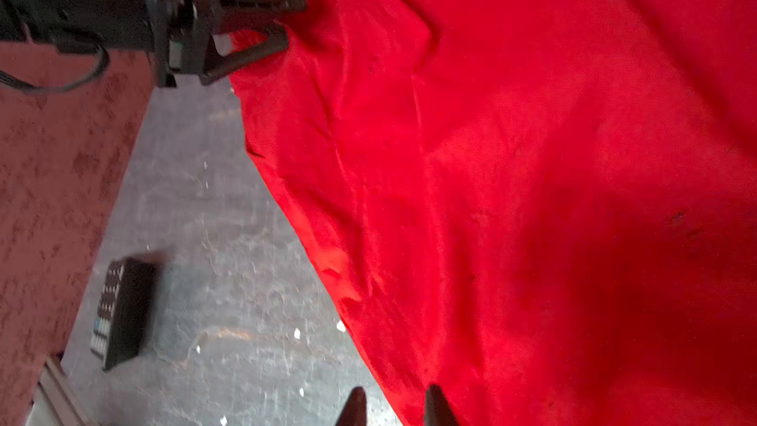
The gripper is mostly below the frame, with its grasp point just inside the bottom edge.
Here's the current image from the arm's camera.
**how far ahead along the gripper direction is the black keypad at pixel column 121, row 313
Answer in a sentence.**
The remaining forward travel before the fingers are even with the black keypad at pixel column 121, row 313 is 0.226 m.

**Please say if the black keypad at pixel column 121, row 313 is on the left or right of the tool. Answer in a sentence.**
The lateral correction needed for the black keypad at pixel column 121, row 313 is to the left.

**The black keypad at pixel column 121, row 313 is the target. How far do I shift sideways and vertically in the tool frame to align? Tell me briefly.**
Go 0.320 m to the left and 0.160 m down.

